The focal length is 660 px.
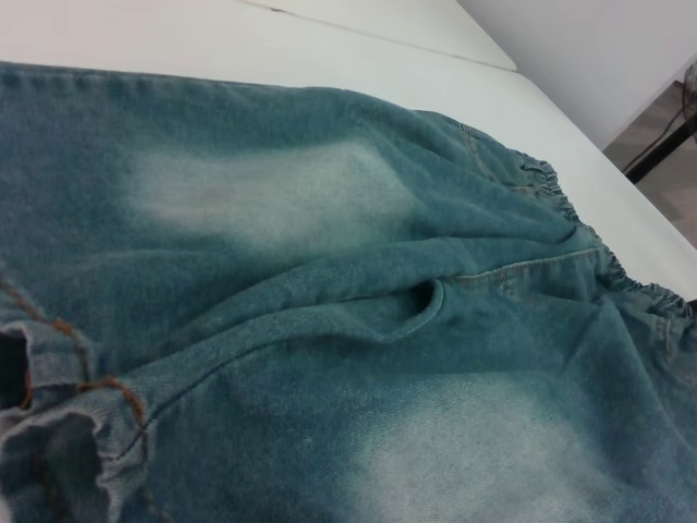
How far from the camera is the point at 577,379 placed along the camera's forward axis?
0.401 m

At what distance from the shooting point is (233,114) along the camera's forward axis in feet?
1.248

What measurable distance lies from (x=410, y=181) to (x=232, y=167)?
4.88 inches

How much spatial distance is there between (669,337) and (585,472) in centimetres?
18.5

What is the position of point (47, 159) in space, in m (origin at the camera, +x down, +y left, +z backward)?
(-0.044, 0.123, -0.281)

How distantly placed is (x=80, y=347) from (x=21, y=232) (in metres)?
0.073

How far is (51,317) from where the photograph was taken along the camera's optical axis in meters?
0.206

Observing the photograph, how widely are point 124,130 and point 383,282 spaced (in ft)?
0.478

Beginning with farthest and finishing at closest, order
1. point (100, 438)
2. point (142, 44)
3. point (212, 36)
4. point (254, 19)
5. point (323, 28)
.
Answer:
point (323, 28)
point (254, 19)
point (212, 36)
point (142, 44)
point (100, 438)

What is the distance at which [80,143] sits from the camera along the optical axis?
298mm

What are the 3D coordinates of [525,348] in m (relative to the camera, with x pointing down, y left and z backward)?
(0.049, -0.109, -0.395)

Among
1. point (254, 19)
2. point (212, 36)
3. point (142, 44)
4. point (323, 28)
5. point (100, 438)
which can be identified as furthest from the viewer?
point (323, 28)

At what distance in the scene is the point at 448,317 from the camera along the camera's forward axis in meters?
0.354

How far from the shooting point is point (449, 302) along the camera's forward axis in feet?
1.144

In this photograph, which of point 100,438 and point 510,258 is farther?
point 510,258

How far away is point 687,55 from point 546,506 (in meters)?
0.729

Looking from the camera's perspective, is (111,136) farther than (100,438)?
Yes

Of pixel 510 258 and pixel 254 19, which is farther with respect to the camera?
pixel 254 19

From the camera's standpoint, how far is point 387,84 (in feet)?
1.906

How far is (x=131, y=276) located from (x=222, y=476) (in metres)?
0.078

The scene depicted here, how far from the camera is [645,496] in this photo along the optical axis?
1.109 ft

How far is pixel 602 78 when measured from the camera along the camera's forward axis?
2.941 ft

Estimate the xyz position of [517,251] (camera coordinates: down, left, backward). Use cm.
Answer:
(-0.9, -11.8, -44.3)
